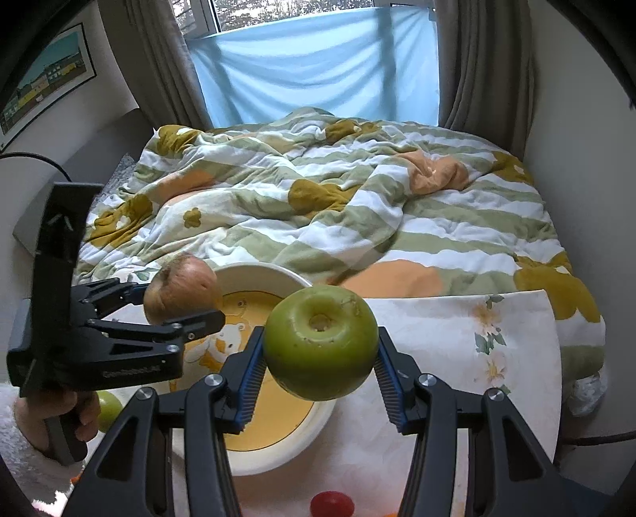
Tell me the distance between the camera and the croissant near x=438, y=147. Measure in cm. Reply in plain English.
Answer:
I don't see any croissant in this image.
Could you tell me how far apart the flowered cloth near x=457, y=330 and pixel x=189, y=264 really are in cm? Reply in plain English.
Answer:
approx 24.5 centimeters
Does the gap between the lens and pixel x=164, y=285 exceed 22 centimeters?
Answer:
no
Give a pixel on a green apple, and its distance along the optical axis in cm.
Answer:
x=321, y=342, 8.9 centimeters
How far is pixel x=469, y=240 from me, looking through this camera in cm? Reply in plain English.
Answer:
47.6 centimeters, roughly.
